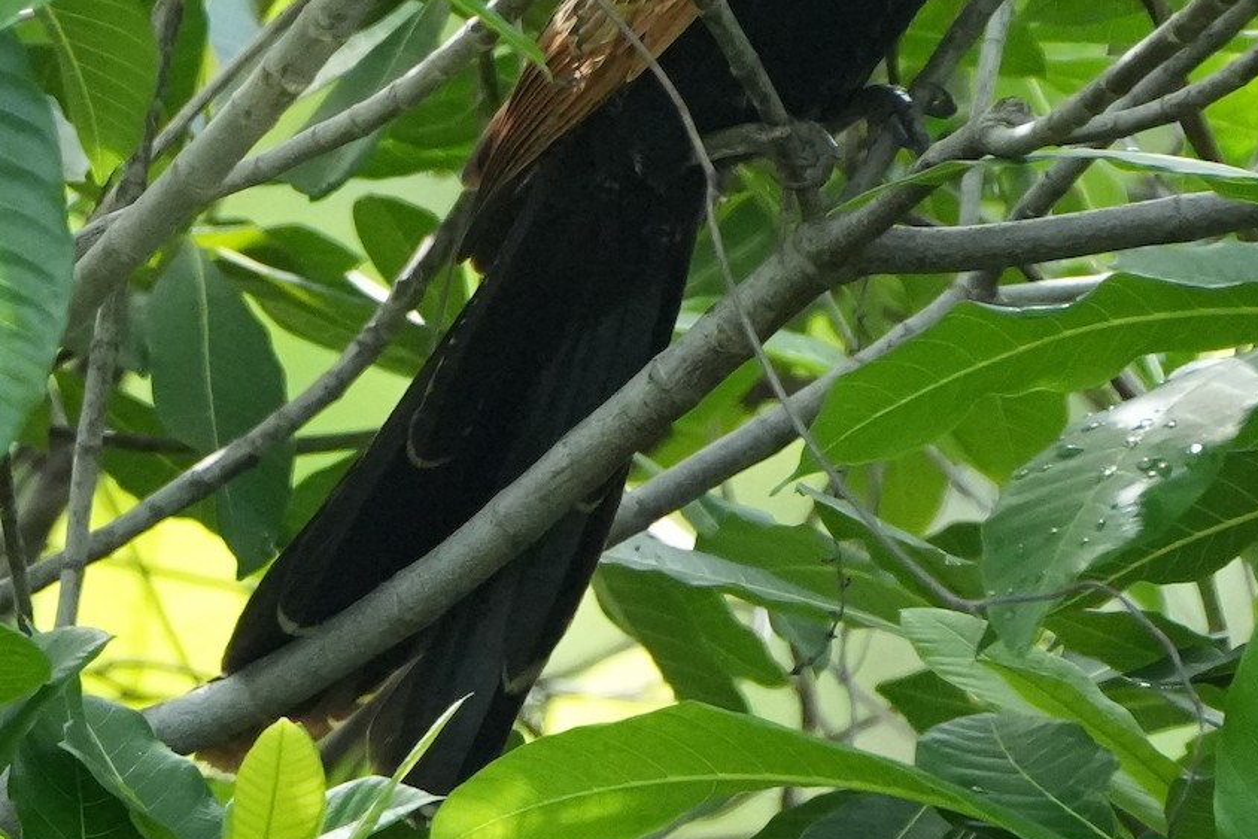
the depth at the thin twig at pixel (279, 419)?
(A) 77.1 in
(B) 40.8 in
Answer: (B) 40.8 in
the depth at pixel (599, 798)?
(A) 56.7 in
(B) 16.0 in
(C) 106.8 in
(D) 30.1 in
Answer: (D) 30.1 in
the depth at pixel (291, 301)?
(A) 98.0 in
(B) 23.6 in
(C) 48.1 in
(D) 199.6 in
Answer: (C) 48.1 in
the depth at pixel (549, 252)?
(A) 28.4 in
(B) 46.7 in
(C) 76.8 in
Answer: (B) 46.7 in
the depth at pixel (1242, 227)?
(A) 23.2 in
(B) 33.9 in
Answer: (B) 33.9 in
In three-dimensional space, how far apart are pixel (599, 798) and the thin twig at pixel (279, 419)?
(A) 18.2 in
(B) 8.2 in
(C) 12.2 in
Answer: (C) 12.2 in
